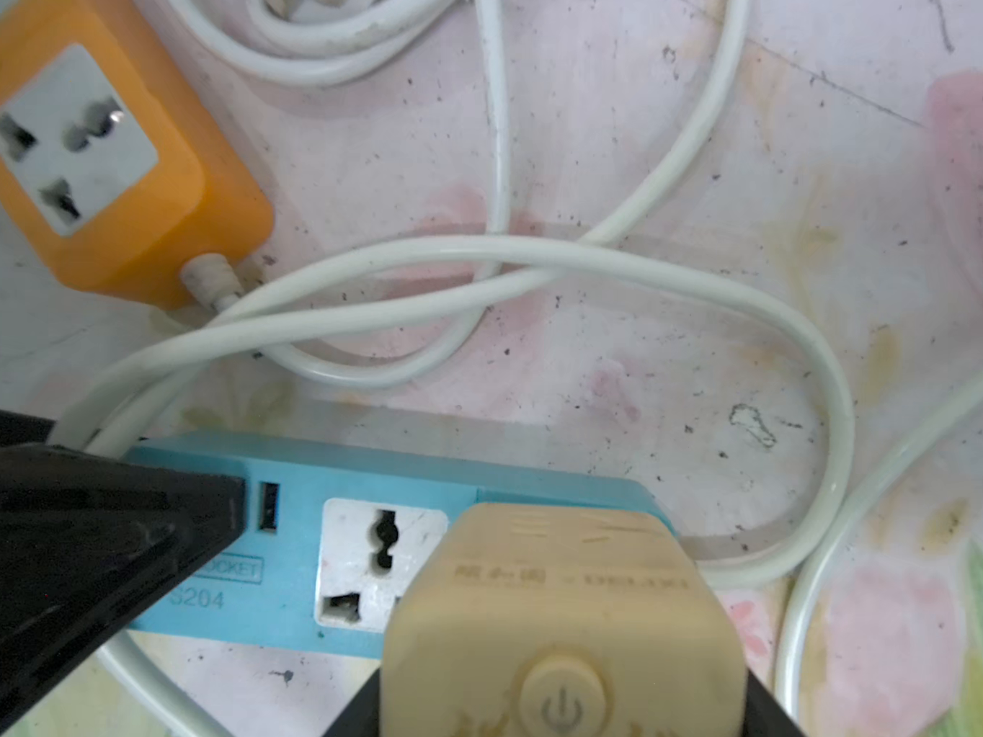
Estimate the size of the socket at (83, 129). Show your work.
Real span ≈ 3.4 cm
Opposite edges: (16, 179), (122, 101)
Span in pixels = √((122 - 16)² + (179 - 101)²) = 132 px
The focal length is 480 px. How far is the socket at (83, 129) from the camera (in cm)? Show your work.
Distance = focal length × real span / span in pixels = 480 × 3.4 / 132 = 12.4 cm
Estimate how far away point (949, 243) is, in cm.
16.0
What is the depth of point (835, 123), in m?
0.157
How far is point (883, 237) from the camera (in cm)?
15.9
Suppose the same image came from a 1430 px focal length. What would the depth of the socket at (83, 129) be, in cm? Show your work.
Distance = focal length × real span / span in pixels = 1430 × 3.4 / 132 = 36.8 cm
